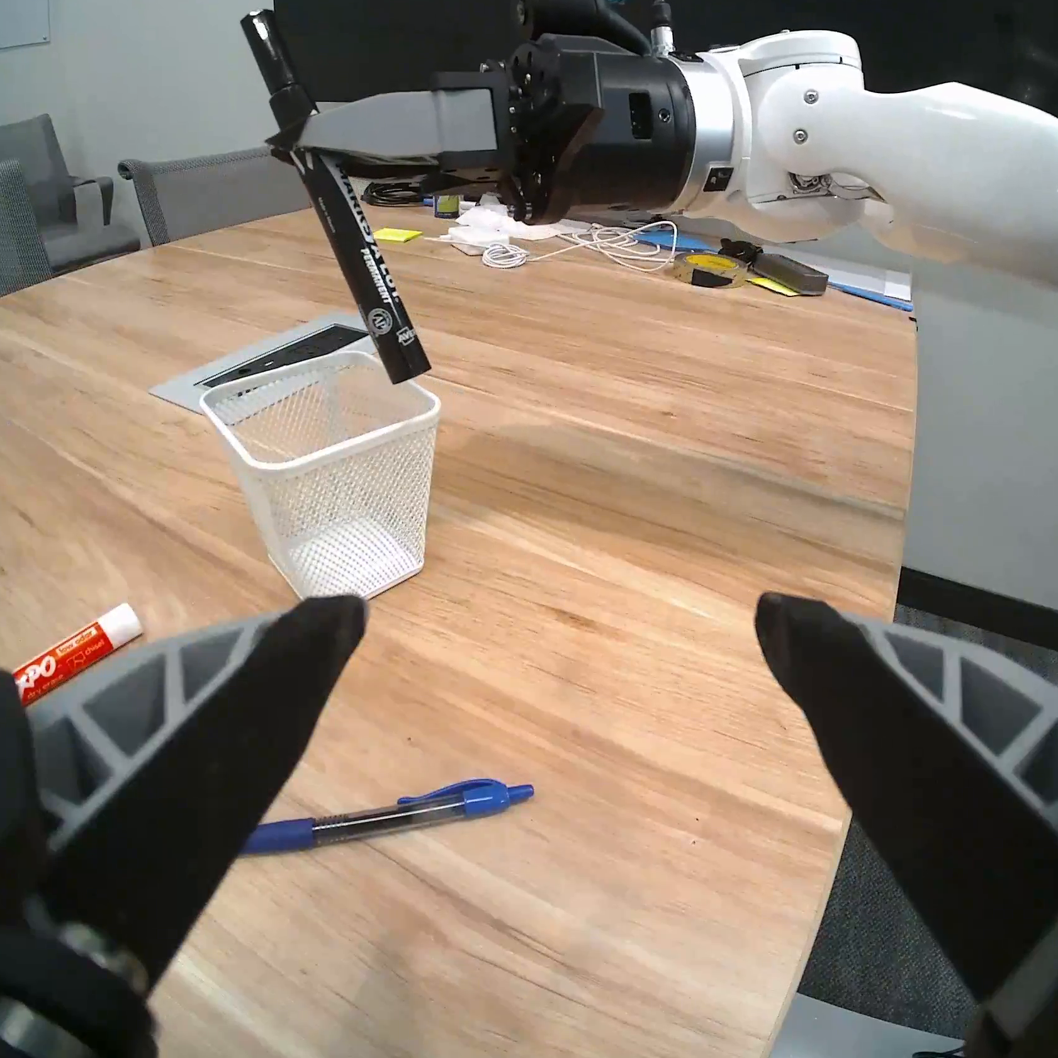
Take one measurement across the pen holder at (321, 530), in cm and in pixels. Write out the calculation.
True size ≈ 13.2 cm
Opposite edges: (301, 363), (400, 580)
Size in pixels = √((400 - 301)² + (580 - 363)²) = 239 px
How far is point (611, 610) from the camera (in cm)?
34.0
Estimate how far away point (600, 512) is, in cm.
41.8
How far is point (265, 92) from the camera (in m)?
1.488
